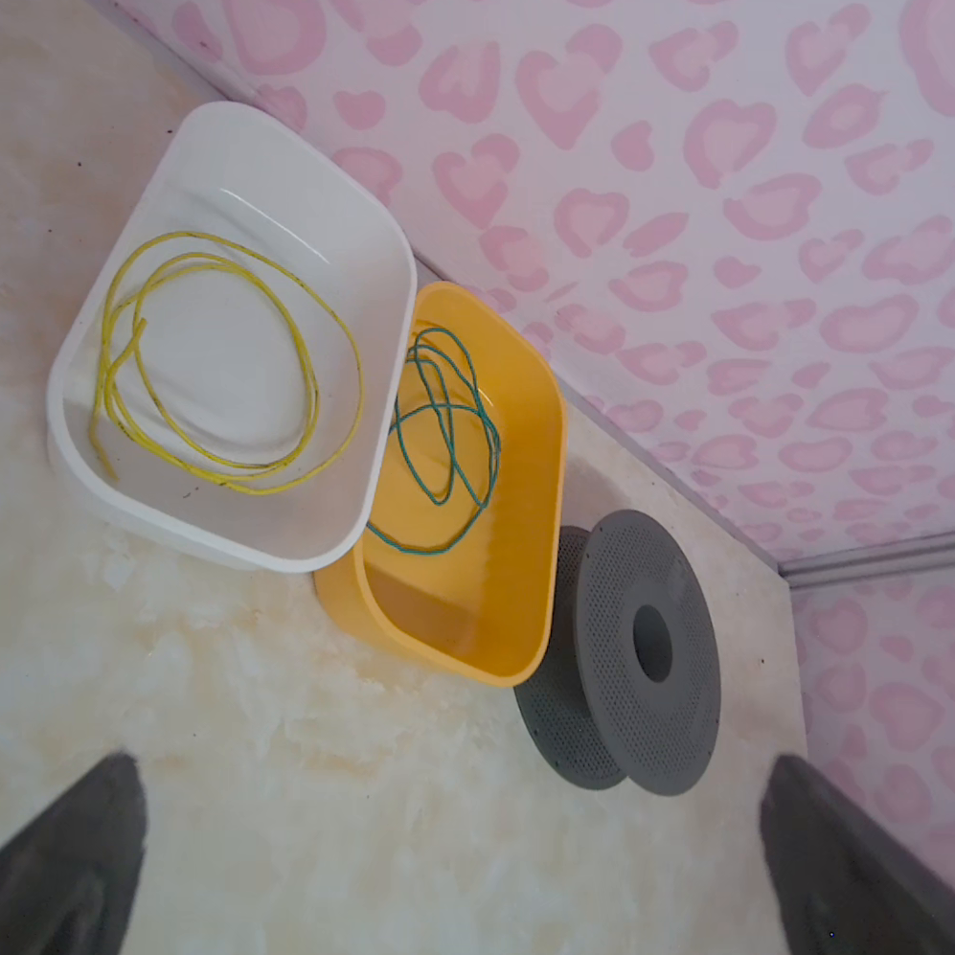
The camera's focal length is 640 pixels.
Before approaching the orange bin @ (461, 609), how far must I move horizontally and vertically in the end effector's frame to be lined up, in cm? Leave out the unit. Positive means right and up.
1.5, -23.2
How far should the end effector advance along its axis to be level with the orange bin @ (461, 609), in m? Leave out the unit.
0.298
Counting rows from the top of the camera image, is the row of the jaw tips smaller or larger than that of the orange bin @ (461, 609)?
larger
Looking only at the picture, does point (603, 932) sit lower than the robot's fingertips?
yes
